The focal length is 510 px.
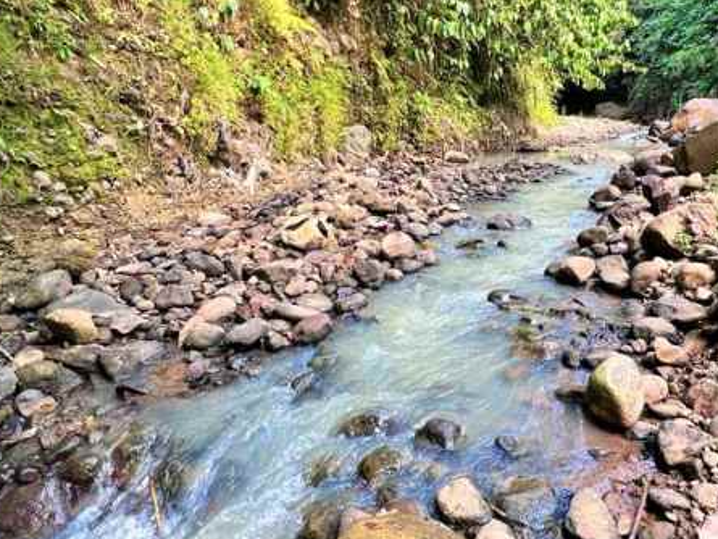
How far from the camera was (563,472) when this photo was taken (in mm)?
1806

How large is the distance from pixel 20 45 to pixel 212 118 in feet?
4.44

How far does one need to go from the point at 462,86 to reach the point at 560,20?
2.12 m

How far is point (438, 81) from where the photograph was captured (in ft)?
25.0

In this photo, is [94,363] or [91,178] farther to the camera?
[91,178]

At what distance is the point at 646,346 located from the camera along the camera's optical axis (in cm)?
227

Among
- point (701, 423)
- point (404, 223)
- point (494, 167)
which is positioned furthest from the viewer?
point (494, 167)

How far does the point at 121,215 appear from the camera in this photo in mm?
3907

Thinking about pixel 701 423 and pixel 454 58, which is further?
pixel 454 58

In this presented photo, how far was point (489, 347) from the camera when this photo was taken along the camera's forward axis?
8.97ft

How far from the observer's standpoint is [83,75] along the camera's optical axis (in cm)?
386

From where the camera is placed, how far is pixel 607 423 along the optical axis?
1.94m

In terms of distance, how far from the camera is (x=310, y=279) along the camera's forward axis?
3.52 m

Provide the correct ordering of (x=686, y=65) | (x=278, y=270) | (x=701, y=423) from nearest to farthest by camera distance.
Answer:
(x=701, y=423)
(x=278, y=270)
(x=686, y=65)

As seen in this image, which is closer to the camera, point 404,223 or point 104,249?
point 104,249

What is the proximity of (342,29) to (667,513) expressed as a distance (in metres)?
6.05

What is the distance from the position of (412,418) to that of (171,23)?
3811 millimetres

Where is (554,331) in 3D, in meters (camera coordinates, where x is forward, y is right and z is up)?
(2.70, 1.10, -0.34)

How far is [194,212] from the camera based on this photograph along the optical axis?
4269 mm

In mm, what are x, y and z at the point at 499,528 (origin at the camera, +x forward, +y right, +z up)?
(1630, 461, -814)

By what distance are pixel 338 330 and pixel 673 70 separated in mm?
13603

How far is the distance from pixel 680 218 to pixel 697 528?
7.43 feet

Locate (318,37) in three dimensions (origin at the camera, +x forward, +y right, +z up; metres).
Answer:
(5.73, -0.41, 2.66)
